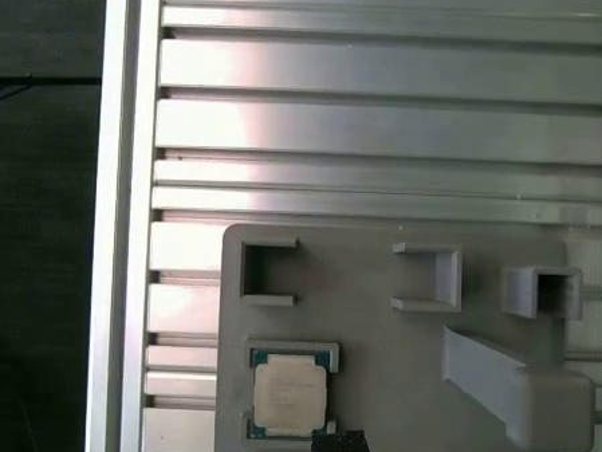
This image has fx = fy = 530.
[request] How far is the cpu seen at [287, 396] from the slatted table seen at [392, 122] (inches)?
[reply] Around 7.3 inches, point to point.
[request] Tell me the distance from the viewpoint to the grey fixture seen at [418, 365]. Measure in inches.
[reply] About 13.0 inches from the camera.
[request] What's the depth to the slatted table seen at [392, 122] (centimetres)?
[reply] The slatted table seen at [392, 122] sits about 34.7 centimetres away.
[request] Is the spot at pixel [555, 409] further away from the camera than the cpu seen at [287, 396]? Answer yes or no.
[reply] No
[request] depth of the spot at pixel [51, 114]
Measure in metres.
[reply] Maybe 1.226 metres.
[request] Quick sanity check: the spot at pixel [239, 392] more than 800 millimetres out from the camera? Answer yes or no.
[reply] No
